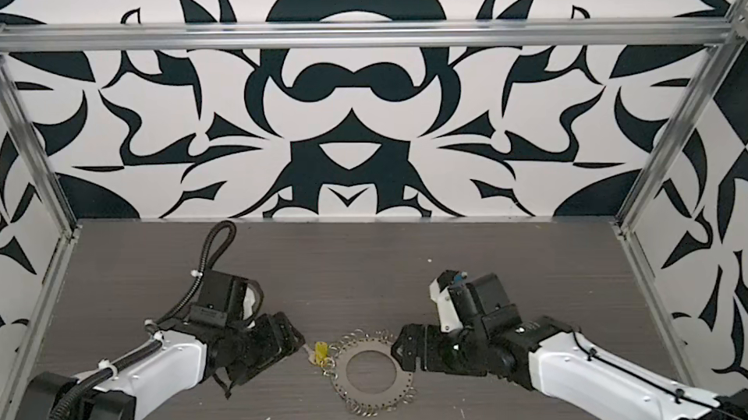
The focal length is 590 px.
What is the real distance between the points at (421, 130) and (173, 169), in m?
0.49
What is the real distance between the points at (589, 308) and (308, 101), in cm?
65.2
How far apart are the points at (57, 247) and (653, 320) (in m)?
1.21
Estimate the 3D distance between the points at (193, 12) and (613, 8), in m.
0.67
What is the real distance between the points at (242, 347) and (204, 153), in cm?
48.5
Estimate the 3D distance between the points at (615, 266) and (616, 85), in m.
0.36
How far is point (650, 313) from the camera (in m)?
1.13
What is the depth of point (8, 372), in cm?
105.6
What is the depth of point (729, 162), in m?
0.97
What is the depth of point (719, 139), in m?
1.00
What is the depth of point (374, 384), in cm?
98.6
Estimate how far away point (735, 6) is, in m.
0.92
